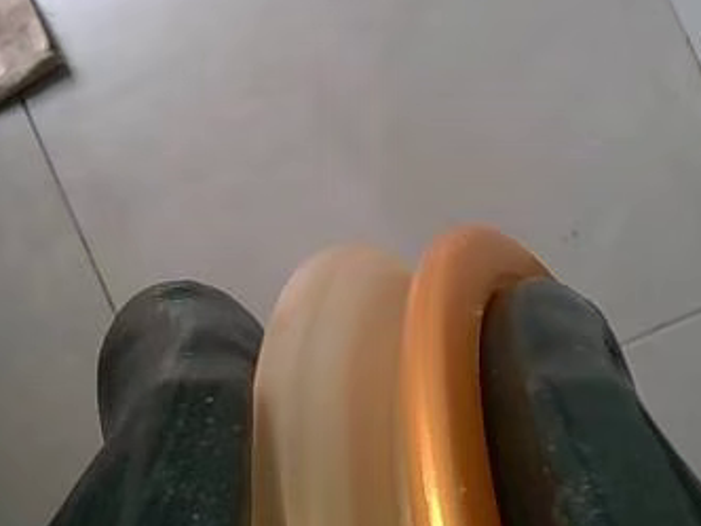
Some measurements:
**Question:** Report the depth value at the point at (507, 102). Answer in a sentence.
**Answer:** The range from the camera to the point at (507, 102) is 69.2 cm.

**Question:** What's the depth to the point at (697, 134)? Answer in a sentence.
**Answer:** The point at (697, 134) lies at roughly 69.5 cm from the camera.

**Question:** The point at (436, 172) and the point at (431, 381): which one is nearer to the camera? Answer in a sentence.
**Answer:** Weighing the point at (436, 172) against the point at (431, 381) for camera distance, the nearer is the point at (431, 381).

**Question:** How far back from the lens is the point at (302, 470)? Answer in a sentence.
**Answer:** From where the picture was taken, the point at (302, 470) is about 7.7 cm away.

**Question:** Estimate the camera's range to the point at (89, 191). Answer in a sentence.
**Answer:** The distance from the camera to the point at (89, 191) is 68.0 cm.

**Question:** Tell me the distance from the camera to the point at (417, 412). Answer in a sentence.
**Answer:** From where the picture was taken, the point at (417, 412) is about 7.7 cm away.

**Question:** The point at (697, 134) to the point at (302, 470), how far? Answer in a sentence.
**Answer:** Going straight from the point at (697, 134) to the point at (302, 470) covers 68.8 cm.

